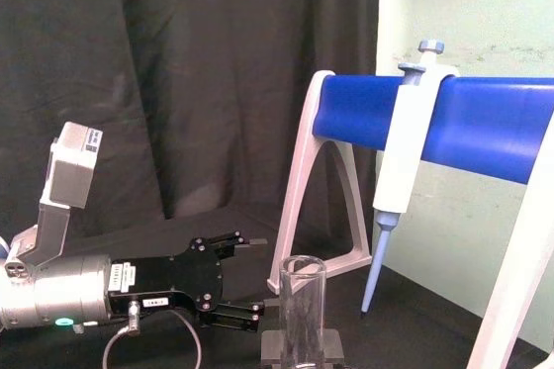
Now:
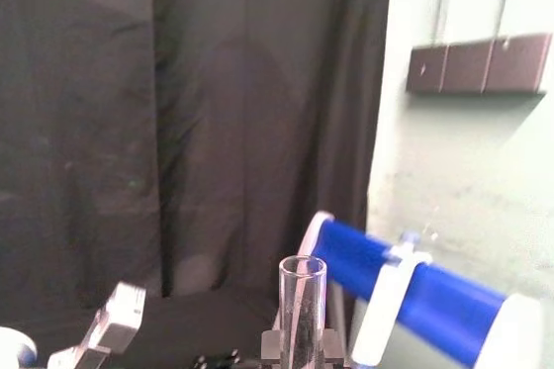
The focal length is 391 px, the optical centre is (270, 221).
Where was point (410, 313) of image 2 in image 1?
[439, 142]
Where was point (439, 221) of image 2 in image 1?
hidden
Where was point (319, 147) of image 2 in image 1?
[314, 34]
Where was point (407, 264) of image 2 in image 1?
[430, 78]
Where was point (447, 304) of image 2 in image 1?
[487, 114]
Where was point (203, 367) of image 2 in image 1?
[201, 248]
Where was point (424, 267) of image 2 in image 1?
[453, 80]
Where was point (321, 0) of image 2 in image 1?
out of view
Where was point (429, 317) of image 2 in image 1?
[464, 138]
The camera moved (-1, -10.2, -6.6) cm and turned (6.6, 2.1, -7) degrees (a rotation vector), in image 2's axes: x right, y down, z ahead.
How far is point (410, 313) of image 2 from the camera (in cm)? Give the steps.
In image 1: (439, 142)
Lens distortion: small
Without the rotation = (439, 142) rotated by (-6.6, -2.1, 7) degrees = (426, 208)
Shift in y = 208 − 313 = -105 px
Pixels from centre = 208 − 221 = -13 px
Depth = (focal length × move down − pixels from centre × move ahead) ÷ shift = (391 × (-10.2) − (-13) × (-6.6)) ÷ (-105) = (-3988.2 − 85.8) ÷ (-105) = -4074 ÷ (-105) = 38.8 cm
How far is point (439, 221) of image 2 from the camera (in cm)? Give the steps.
In image 1: hidden, so can't triangulate
Depth ≈ 81.4 cm
